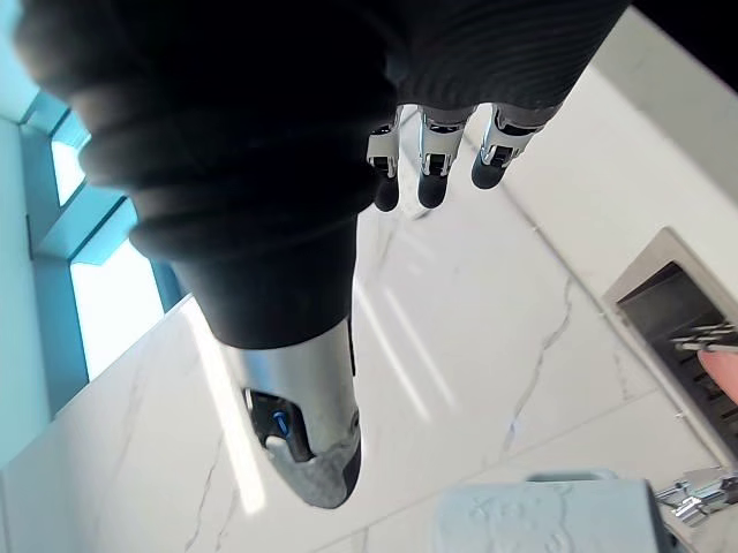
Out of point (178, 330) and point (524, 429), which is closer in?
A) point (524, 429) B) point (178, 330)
A
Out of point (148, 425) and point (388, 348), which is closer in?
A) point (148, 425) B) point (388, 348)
B
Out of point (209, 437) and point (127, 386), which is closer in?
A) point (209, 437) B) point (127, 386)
A
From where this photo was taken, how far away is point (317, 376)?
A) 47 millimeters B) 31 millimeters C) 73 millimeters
C
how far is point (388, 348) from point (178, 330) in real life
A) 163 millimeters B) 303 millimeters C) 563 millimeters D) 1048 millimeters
C
